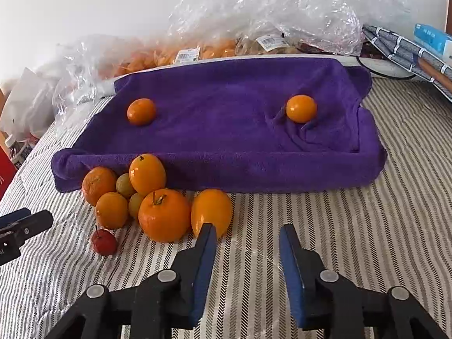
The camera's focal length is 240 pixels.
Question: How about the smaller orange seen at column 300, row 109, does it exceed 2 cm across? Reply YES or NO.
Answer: YES.

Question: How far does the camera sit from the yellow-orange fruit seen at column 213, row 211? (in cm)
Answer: About 16.9 cm.

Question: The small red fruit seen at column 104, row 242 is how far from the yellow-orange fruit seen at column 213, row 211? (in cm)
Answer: About 10.1 cm.

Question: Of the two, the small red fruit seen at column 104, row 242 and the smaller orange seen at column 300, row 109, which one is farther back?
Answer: The smaller orange.

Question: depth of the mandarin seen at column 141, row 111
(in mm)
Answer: About 284 mm.

